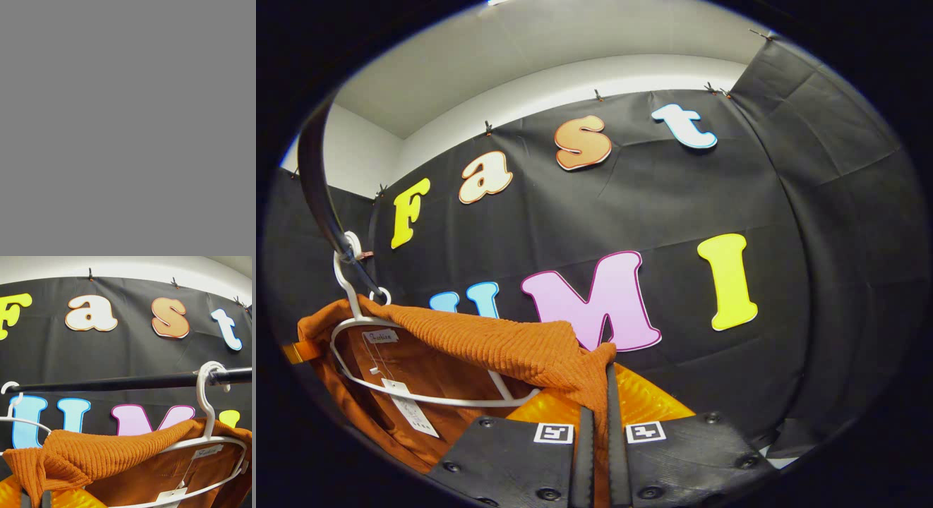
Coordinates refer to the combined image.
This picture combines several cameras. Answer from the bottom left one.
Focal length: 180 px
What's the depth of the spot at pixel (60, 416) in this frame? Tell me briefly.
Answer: Approximately 62.8 cm.
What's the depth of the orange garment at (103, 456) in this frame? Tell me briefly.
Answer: Approximately 12.2 cm.
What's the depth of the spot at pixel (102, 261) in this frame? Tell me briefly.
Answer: Approximately 125.4 cm.
